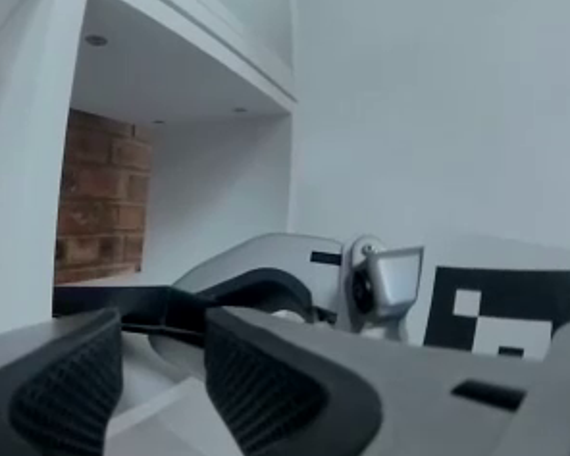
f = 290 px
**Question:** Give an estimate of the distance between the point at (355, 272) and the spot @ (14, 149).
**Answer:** 0.161 m

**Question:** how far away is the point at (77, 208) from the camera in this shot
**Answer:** Approximately 0.378 m.

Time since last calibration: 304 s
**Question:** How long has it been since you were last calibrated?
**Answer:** It has been 304 seconds since my last calibration.

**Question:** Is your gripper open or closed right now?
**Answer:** Open

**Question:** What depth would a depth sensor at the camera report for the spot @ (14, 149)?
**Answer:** The depth is 0.084 m.

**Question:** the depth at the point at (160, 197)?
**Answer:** Roughly 0.397 m from the viewpoint.

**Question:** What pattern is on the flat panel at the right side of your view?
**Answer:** Black and white squares

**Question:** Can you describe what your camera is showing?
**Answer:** Two dark, textured gripper fingers are in the foreground, with grey and black equipment behind them, a white recessed structure, a patch of brick and a pale wall.

